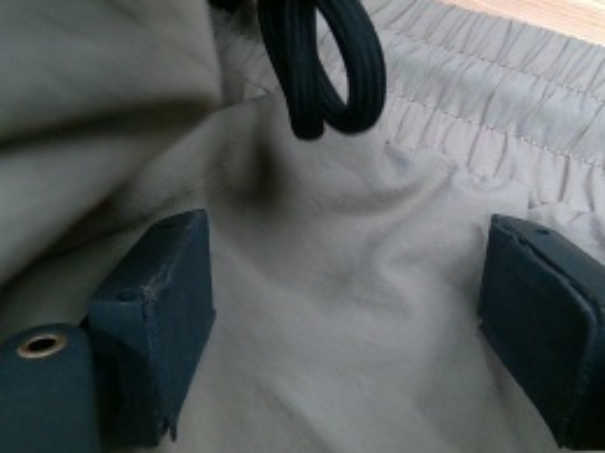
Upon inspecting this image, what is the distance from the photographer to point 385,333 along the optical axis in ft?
0.320

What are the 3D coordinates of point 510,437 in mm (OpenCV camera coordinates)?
(37, 37, 88)

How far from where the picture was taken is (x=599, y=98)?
0.428 feet

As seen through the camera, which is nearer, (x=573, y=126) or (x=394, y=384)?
(x=394, y=384)

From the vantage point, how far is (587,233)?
108mm

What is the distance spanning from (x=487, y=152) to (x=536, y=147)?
0.012 meters

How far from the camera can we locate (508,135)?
0.418ft

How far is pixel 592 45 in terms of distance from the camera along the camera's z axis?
14.1 centimetres

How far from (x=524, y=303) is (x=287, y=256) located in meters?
0.048

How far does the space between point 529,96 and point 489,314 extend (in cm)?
6.6

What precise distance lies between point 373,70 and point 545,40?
0.281 ft

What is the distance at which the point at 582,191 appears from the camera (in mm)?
117

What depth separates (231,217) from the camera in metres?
0.116

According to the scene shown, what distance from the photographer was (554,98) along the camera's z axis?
131mm

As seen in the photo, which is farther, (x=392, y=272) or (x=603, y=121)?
(x=603, y=121)

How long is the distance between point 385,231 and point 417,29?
0.238ft

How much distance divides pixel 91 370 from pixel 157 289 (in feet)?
0.048

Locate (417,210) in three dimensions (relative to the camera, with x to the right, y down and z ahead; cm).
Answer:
(2.6, -0.4, 11.3)

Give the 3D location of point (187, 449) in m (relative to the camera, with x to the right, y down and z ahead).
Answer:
(-0.020, 0.040, 0.089)

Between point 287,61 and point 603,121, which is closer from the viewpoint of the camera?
point 287,61

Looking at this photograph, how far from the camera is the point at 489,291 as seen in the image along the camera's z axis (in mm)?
96
